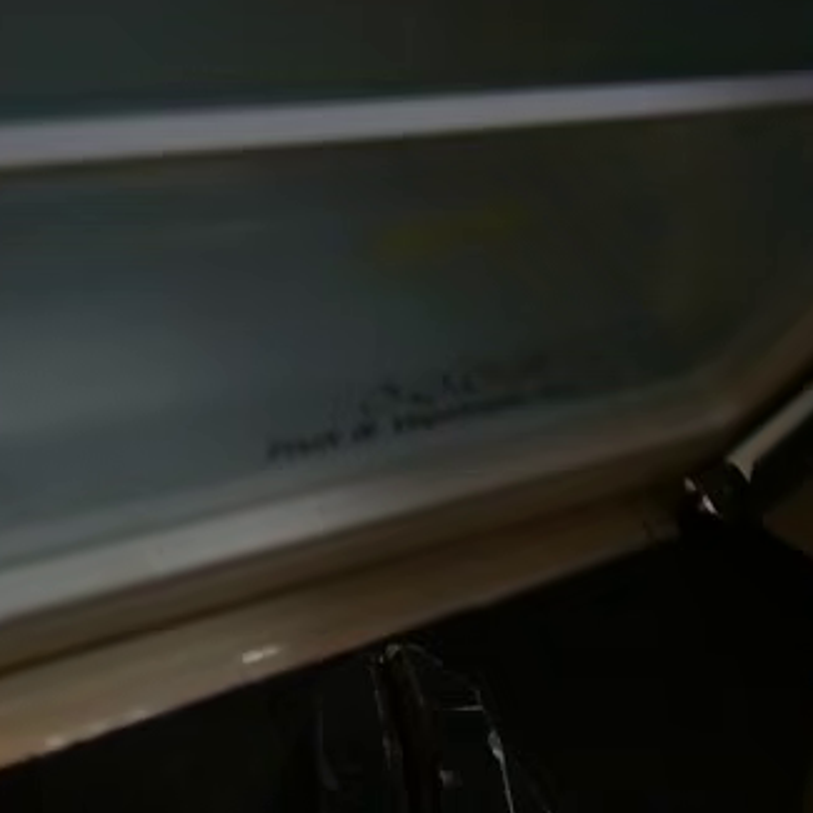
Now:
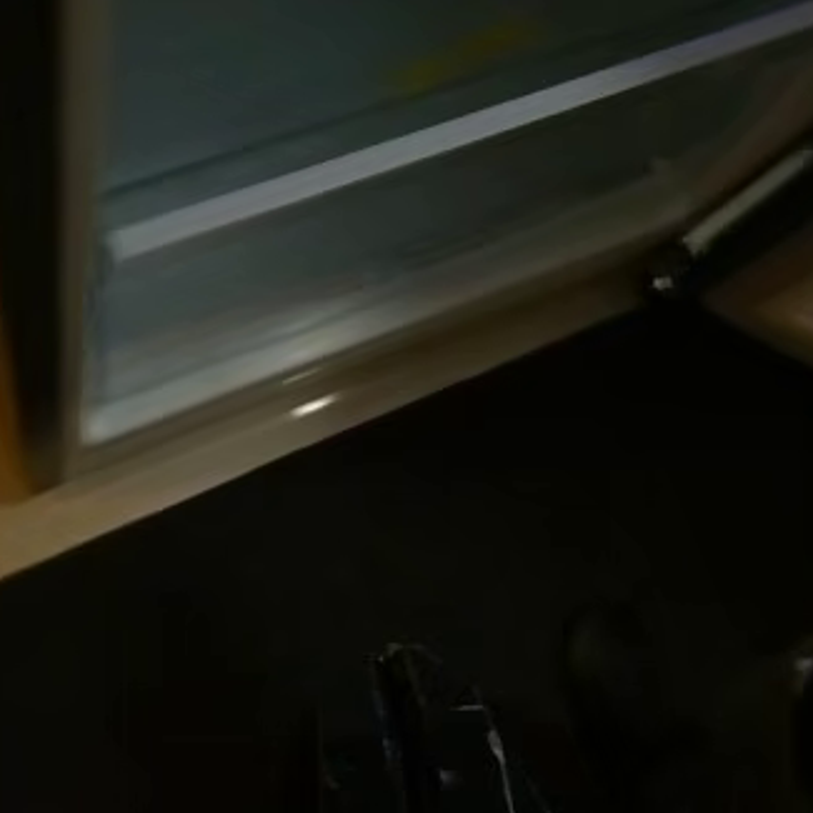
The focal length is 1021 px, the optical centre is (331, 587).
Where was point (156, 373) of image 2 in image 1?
[28, 541]
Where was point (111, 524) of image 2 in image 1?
out of view
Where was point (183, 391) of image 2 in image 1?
[71, 574]
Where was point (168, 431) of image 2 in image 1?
[55, 639]
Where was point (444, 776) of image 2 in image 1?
on the gripper
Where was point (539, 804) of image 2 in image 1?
on the gripper
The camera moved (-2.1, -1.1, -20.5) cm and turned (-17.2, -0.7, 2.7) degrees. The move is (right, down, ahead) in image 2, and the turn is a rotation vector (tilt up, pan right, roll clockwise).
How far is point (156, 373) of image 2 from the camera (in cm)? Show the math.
In image 1: (28, 541)
Lens distortion: small
With the camera's turn undone = (28, 541) rotated by (17.2, 0.7, -2.7) degrees = (15, 236)
Disparity in x = 15 - 156 = -141 px
Pixels from centre = 15 - 331 = -316 px
Depth = (focal length * move right - pixels from centre * move ahead) / disparity = (1021 * (-2.1) - (-316) * (-20.5)) / (-141) = (-2144.1 - 6478) / (-141) = -8622.1 / (-141) = 61.1 cm
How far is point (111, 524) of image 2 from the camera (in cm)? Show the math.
In image 1: out of view, so can't triangulate
Estimated depth: about 71.5 cm
